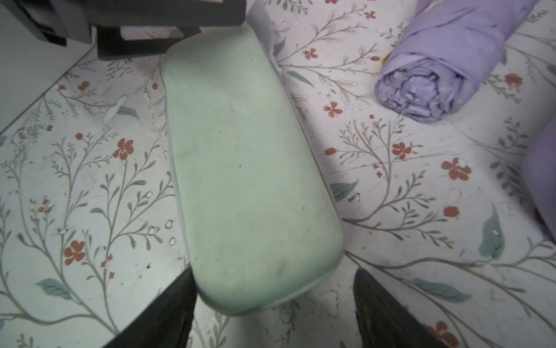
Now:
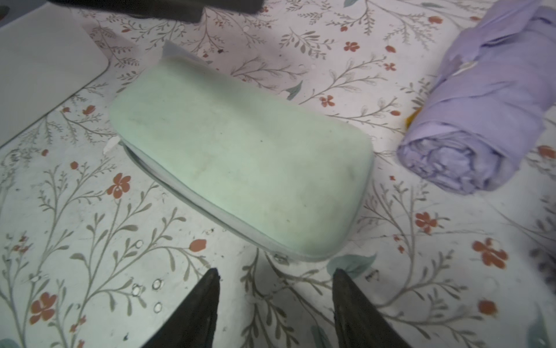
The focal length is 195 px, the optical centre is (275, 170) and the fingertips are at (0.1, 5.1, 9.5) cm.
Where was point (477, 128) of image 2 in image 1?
[440, 53]
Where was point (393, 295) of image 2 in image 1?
[372, 211]
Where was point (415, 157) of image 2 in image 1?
[389, 91]
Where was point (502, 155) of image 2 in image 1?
[464, 77]
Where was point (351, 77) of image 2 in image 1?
[333, 28]
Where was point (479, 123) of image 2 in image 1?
[442, 49]
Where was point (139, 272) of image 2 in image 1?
[152, 216]
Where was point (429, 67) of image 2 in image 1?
[407, 11]
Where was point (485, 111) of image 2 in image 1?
[448, 38]
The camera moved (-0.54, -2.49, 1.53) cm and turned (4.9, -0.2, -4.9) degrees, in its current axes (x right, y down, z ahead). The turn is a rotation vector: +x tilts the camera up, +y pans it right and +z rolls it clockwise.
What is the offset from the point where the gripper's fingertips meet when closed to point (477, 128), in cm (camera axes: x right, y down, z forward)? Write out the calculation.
Same point in image 1: (440, 53)
Lens distortion: small, but non-square pixels can throw off triangulation
Depth ≈ 10.4 cm
Right of the camera = (x - centre x) · depth / focal length = (477 - 275) · 10.4 / 195 = 10.8 cm
Down from the camera = (y - centre y) · depth / focal length = (128 - 170) · 10.4 / 195 = -2.2 cm
Offset = (right, down, depth) - fingertips = (10.8, -2.2, 10.4) - (0.1, 5.1, 9.5) = (10.7, -7.3, 0.9) cm
Between the fingers? no
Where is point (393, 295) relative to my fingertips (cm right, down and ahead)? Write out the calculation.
Same point in image 1: (372, 211)
Lens distortion: small
With the camera's turn undone = (372, 211) rotated by (-4.9, 0.2, 4.9) degrees = (371, 237)
Parallax in y = 237 - 295 = -58 px
Pixels from centre = 237 - 170 = 67 px
Depth = (focal length · move down - pixels from centre · move ahead) / parallax = (195 · (-2.49) - 67 · 1.53) / (-58) = (-485.55 - 102.51) / (-58) = -588.06 / (-58) = 10.1 cm
Right of the camera ≈ 6.1 cm
Down from the camera ≈ 6.0 cm
Offset = (right, down, depth) - fingertips = (6.1, 6.0, 10.1) - (0.1, 5.1, 9.5) = (6.0, 0.9, 0.6) cm
Between the fingers? no
